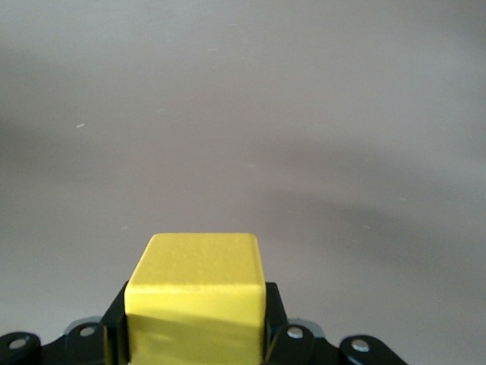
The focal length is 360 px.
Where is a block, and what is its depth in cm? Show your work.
Pixel: (194, 294)
Edge pixels: (126, 312), (264, 312)
Span in pixels = 264 - 126 = 138 px
True span ≈ 4.8 cm
Depth = focal length × true span / span in pixels = 360 × 4.8 / 138 = 12.5 cm
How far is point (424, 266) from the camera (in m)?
0.47
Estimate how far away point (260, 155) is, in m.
0.44
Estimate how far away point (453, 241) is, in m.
0.45
